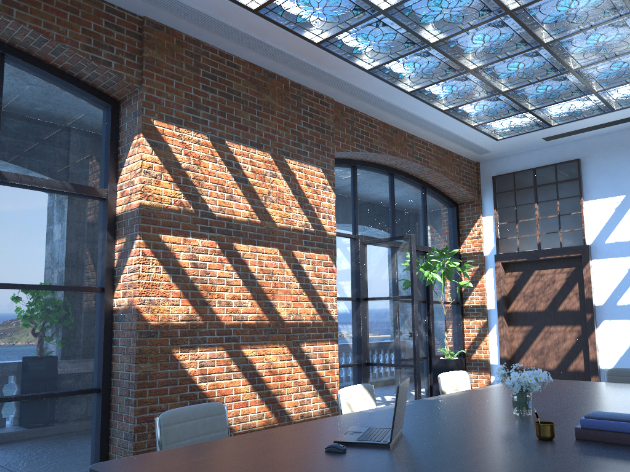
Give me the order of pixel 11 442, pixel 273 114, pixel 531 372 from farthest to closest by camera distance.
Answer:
pixel 273 114 → pixel 11 442 → pixel 531 372

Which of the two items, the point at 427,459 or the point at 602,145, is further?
the point at 602,145

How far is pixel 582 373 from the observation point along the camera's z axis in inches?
304

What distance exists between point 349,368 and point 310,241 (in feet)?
6.31

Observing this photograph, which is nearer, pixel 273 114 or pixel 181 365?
pixel 181 365

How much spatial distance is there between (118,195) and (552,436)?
379 cm

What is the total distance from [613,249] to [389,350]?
3.51 meters

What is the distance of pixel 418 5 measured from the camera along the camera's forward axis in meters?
4.56

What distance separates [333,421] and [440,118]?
4986mm

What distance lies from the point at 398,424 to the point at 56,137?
11.8ft

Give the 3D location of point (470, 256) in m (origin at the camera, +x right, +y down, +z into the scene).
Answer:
(2.55, -0.02, 8.94)

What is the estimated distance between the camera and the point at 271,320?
17.6 ft

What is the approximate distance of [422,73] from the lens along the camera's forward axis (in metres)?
5.81

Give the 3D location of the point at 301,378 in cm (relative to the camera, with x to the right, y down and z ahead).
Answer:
(-14, 124, 558)

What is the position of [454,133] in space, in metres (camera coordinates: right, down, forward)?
(1.94, -1.73, 7.60)

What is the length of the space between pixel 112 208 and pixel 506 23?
3.83 meters

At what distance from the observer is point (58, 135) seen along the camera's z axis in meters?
4.49

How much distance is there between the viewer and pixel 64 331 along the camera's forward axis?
438 cm

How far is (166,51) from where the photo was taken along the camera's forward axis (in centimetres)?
476

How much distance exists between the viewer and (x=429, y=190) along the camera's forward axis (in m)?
8.62

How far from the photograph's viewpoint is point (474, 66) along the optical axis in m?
5.66

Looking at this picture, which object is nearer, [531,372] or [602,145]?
[531,372]

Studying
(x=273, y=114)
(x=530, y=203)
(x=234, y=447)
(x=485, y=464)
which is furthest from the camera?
(x=530, y=203)
